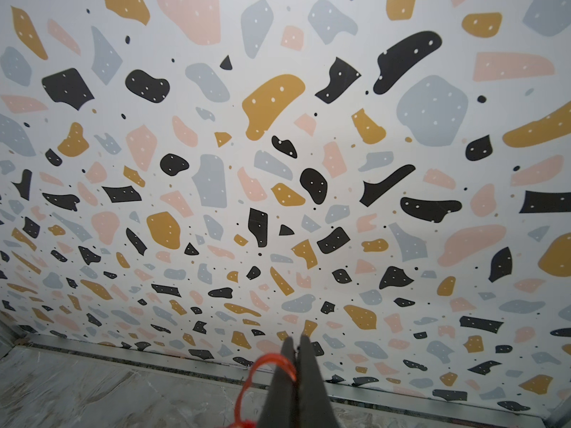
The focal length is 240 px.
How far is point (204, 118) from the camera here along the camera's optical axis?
0.261 metres

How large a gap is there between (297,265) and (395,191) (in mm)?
165

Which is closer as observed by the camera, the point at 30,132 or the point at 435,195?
the point at 435,195

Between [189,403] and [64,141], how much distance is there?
0.464 m

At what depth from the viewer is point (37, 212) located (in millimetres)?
400

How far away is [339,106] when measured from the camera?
224mm

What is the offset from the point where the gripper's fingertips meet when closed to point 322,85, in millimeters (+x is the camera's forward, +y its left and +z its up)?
(123, -29, 160)

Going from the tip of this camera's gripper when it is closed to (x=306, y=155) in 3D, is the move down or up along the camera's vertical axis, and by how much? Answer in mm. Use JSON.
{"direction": "up", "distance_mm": 109}

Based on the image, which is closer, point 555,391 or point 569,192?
point 569,192

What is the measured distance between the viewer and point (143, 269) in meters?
0.427

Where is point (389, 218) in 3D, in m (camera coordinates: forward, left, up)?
(0.273, -0.121, -0.004)

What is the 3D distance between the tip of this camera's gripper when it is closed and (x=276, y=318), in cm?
34.9

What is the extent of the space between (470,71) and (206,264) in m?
0.384

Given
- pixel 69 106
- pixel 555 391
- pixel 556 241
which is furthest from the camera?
pixel 555 391

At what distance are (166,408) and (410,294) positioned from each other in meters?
0.491

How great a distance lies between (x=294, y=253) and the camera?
1.096ft

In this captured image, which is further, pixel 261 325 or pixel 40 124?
pixel 261 325

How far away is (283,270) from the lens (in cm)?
35.8

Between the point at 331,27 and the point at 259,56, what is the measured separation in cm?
6.6

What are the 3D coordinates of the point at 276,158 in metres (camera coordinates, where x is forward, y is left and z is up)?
(0.266, 0.009, 0.057)

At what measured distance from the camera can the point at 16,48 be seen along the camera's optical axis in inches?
10.45

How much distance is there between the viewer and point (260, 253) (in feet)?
1.144

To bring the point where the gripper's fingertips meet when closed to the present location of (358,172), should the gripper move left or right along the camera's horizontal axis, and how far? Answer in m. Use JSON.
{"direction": "right", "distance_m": 0.074}

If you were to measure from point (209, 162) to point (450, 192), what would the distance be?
0.879 ft

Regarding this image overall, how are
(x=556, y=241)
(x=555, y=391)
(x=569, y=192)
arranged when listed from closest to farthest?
(x=569, y=192)
(x=556, y=241)
(x=555, y=391)

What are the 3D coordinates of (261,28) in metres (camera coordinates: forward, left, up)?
(0.207, 0.020, 0.149)

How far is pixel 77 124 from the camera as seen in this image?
0.299 meters
